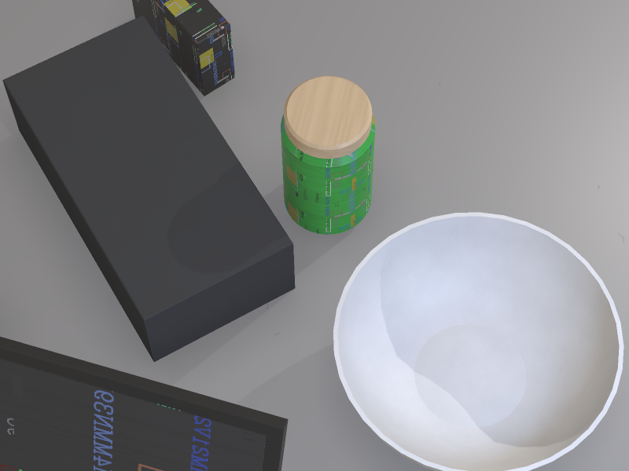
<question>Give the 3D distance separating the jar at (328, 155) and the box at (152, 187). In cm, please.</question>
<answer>I'd say 12.7 centimeters.</answer>
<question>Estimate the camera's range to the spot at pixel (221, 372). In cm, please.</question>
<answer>The spot at pixel (221, 372) sits about 104.4 centimeters away.</answer>
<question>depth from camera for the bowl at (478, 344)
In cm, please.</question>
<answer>It's 104.8 centimeters away.</answer>
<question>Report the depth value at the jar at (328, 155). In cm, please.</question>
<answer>Looks like 99.7 centimeters.</answer>
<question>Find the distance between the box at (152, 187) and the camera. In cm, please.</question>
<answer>103.5 centimeters, roughly.</answer>
